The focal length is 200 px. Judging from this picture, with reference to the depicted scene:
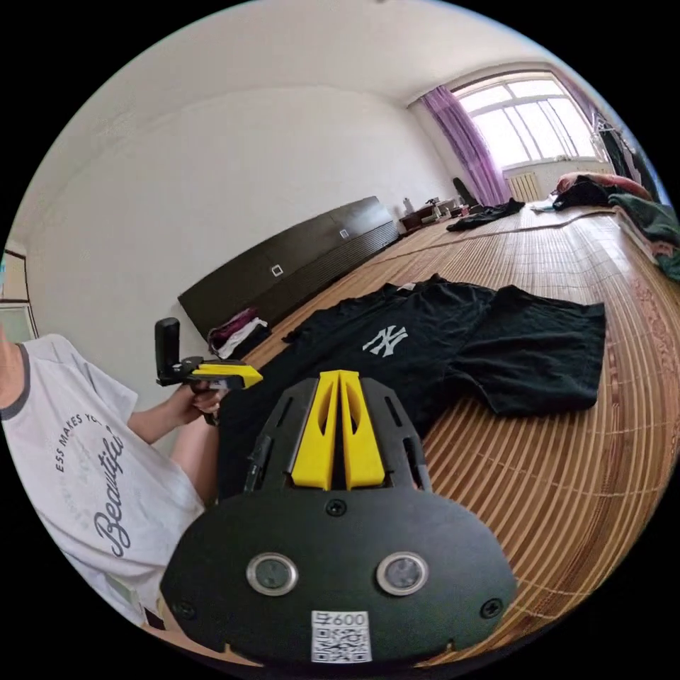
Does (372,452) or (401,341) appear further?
(401,341)

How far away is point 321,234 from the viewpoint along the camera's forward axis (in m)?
1.747

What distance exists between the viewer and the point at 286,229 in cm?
159.8

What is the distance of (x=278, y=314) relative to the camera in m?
1.622

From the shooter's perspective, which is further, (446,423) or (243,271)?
(243,271)

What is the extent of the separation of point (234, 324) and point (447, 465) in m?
1.214

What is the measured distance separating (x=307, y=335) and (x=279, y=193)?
1748 mm

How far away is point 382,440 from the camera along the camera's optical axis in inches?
2.77

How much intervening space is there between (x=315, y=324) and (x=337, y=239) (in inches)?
58.67

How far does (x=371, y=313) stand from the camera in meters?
0.575

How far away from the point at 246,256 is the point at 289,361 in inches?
53.67

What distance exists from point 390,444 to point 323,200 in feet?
7.603

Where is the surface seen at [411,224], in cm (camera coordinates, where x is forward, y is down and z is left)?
(217.5, -161.9, -91.2)

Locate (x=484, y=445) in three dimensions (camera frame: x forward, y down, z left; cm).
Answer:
(16.4, 10.0, -15.4)

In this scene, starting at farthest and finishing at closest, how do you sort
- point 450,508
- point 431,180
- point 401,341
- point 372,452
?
point 431,180 → point 401,341 → point 372,452 → point 450,508

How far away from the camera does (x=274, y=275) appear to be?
1590 millimetres

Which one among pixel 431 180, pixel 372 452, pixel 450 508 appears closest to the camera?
pixel 450 508

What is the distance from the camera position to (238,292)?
4.819 ft

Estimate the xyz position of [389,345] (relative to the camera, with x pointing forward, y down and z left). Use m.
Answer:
(0.402, -0.011, -0.102)

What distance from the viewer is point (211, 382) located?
0.275 meters

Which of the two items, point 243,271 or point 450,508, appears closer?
point 450,508

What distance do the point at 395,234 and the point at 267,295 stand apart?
170.6 centimetres

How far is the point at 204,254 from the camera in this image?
1.319 m
